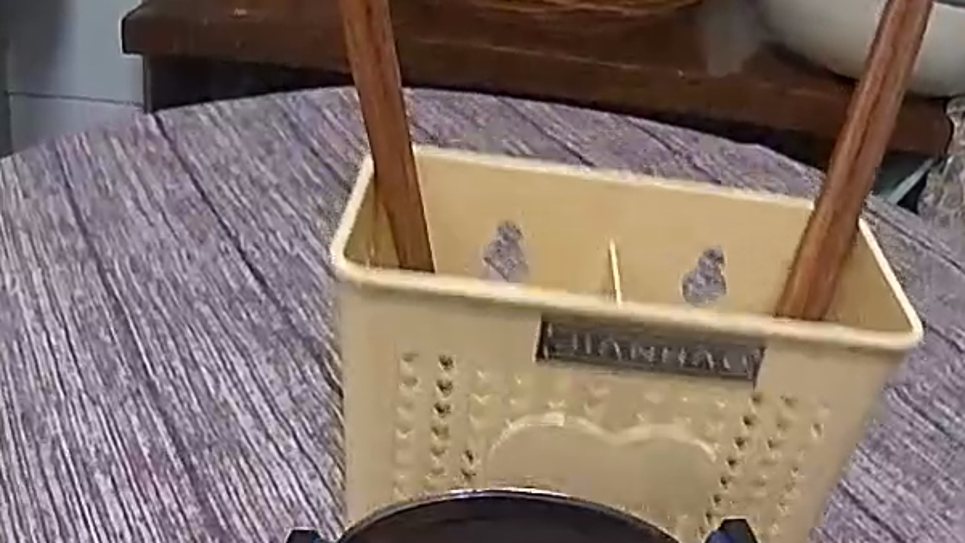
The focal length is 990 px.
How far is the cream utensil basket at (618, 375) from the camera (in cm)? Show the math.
True size ≈ 13.5 cm
Edge pixels: (330, 319), (891, 387)
Apparent size = √((891 − 330)² + (387 − 319)²) = 565 px
Depth = focal length × true size / apparent size = 990 × 13.5 / 565 = 23.7 cm
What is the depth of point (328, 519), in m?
0.354
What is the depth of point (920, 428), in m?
0.450
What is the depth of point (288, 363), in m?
0.428
